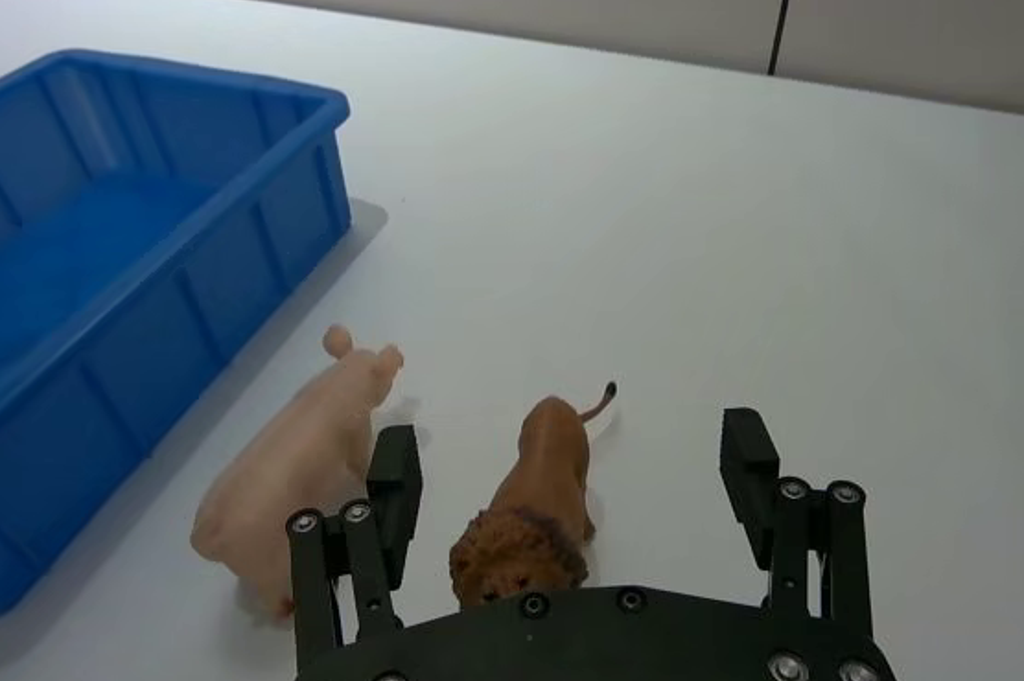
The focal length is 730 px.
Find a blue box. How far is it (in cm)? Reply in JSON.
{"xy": [150, 197], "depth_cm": 39.9}
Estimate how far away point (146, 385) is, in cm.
26.3
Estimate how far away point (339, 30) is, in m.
0.574
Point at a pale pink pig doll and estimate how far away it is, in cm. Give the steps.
Location: (304, 459)
Edges: (236, 574), (364, 351)
Size in the image = √((364 - 236)² + (574 - 351)²) = 257 px
True size ≈ 8.1 cm
Distance = focal length × true size / size in the image = 730 × 8.1 / 257 = 23.0 cm
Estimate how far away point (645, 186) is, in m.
0.413
